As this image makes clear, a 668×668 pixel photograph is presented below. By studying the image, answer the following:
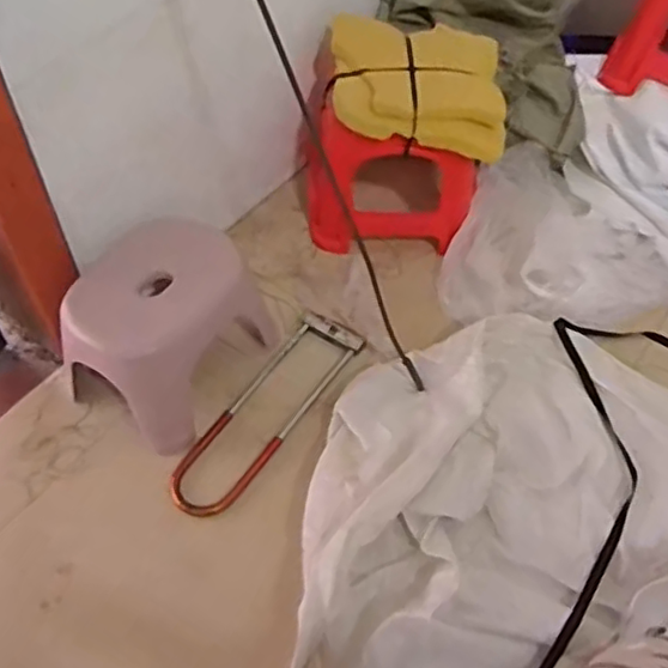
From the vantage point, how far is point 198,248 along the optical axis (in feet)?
3.328

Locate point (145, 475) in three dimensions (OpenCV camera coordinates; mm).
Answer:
(-273, 205, 1010)

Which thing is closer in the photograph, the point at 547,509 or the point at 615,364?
the point at 547,509

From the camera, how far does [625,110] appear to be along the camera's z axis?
1394 mm

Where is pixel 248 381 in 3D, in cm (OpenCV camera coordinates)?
(-13.7, 7.6, 112.8)

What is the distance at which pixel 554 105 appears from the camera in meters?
1.384

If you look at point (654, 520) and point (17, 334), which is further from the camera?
point (17, 334)

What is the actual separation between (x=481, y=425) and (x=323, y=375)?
0.259 metres

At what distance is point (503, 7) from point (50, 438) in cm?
110.4

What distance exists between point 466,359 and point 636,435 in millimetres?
270

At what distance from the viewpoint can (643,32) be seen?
135.2 centimetres

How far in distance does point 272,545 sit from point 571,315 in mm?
639

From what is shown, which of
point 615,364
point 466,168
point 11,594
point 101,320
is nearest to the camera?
point 11,594

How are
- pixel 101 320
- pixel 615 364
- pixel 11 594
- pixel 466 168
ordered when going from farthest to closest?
pixel 466 168, pixel 615 364, pixel 101 320, pixel 11 594

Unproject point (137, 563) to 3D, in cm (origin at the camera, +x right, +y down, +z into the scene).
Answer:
(-26.0, 30.3, 91.9)

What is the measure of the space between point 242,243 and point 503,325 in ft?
1.784

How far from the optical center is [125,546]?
93.5 cm

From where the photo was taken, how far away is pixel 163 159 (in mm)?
1124

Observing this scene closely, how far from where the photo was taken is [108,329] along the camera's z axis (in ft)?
3.310

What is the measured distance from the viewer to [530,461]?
1.009 meters

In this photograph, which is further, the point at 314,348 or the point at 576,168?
the point at 576,168

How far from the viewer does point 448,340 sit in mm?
1135

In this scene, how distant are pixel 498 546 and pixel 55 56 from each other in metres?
0.839
